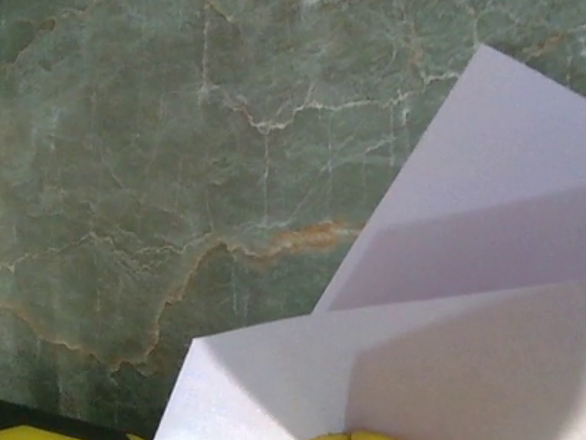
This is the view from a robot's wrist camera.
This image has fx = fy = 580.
Give me the depth of the surface at x=145, y=229.
(1) 9.3 cm
(2) 4.9 cm
(3) 17.4 cm
Answer: 3
Give me the depth of the surface at x=33, y=431.
(1) 28.4 cm
(2) 14.0 cm
Answer: 2
Give me the depth of the surface at x=59, y=375.
(1) 30.9 cm
(2) 48.6 cm
(3) 19.6 cm
Answer: 3
Give me the depth of the surface at x=468, y=321.
(1) 8.2 cm
(2) 28.6 cm
(3) 15.3 cm
Answer: 1
Give me the depth of the surface at x=576, y=11.
(1) 10.2 cm
(2) 21.2 cm
Answer: 1
